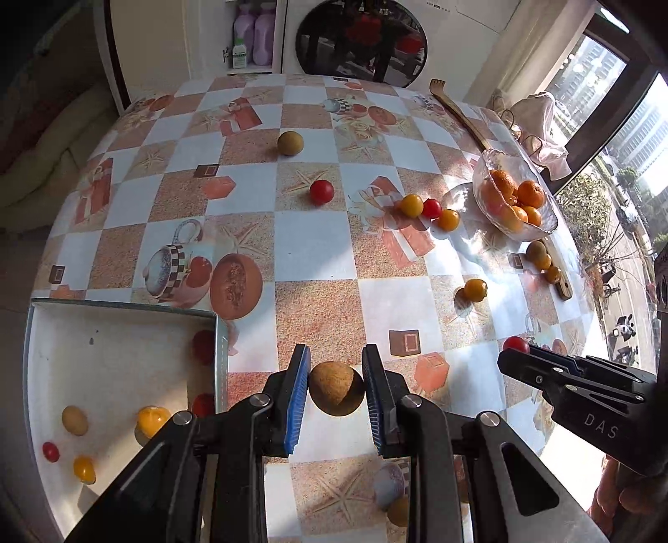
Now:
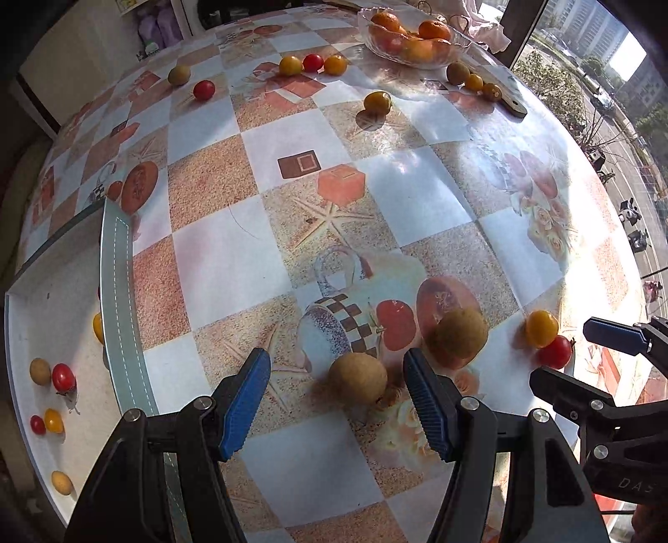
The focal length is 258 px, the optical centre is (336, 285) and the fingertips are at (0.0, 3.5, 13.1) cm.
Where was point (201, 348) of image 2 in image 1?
[295, 476]
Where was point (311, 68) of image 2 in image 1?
[427, 213]
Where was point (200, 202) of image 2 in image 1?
[312, 351]
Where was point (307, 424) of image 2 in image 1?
[360, 529]
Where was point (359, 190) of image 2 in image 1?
[442, 380]
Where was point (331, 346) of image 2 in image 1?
[393, 488]
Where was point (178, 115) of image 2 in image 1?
[285, 205]
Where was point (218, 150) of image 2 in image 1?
[334, 292]
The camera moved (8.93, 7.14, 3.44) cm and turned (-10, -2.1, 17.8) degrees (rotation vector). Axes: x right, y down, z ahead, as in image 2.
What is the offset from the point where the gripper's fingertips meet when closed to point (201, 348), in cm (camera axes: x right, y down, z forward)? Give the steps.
Match in image 1: (295, 476)
Lens distortion: too large to triangulate
Depth ≈ 12.6 cm
Right of the camera ≈ -7.5 cm
Down from the camera ≈ 3.5 cm
From the fingertips = (right, down, depth) - fingertips = (-7.5, 3.5, 12.6) - (0.0, 3.5, 13.1) = (-7.5, 0.0, -0.5) cm
Is that point where the fingertips would close? no
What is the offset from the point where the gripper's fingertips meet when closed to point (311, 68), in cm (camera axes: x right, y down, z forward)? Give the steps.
Match in image 1: (427, 213)
Lens distortion: too large to triangulate
Depth ≈ 17.7 cm
Right of the camera ≈ -2.3 cm
Down from the camera ≈ -20.2 cm
From the fingertips = (right, down, depth) - fingertips = (-2.3, -20.2, 17.7) - (0.0, 3.5, 13.1) = (-2.3, -23.7, 4.6) cm
Is that point where the fingertips would close? no
